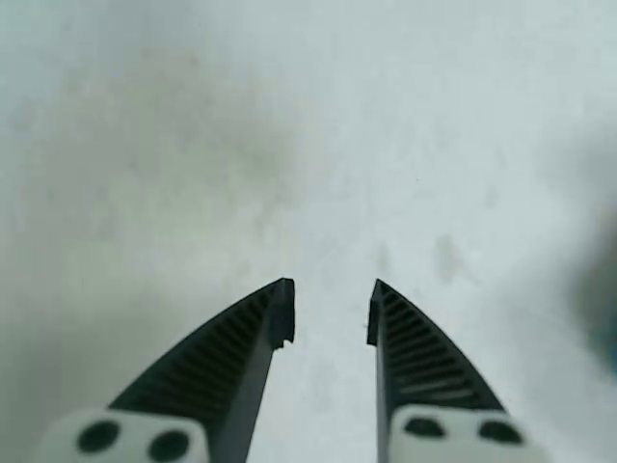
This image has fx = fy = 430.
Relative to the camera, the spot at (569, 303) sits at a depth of 18.9 centimetres.
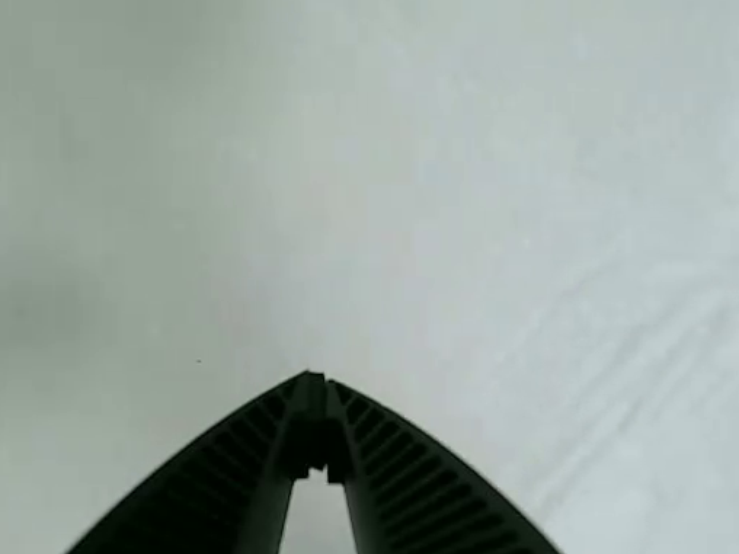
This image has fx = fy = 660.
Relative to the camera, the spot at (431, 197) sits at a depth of 21.4 centimetres.
